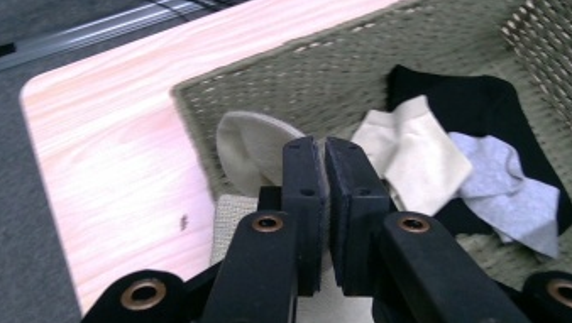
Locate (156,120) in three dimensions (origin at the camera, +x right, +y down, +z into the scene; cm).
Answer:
(-13.7, -4.3, 39.2)

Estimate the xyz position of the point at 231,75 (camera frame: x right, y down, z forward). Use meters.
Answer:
(-0.043, -0.067, 0.289)

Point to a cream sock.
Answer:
(253, 144)

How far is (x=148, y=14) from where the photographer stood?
1204 millimetres

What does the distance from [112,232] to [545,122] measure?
46.9 cm

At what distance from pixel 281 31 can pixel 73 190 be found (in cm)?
28.2

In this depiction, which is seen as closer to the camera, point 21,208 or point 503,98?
point 503,98

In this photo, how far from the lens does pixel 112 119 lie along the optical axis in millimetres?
393

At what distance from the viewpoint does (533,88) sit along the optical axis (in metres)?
0.41

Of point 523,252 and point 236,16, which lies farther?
point 236,16

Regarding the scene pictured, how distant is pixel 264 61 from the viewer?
0.29 m

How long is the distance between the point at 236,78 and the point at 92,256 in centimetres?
21.6

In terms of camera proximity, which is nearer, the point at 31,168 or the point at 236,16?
the point at 236,16

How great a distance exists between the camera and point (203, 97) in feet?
0.98

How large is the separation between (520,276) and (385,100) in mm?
220

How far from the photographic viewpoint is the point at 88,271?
34.1 centimetres

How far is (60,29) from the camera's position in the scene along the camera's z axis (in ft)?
3.87

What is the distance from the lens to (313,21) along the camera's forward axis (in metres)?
0.44
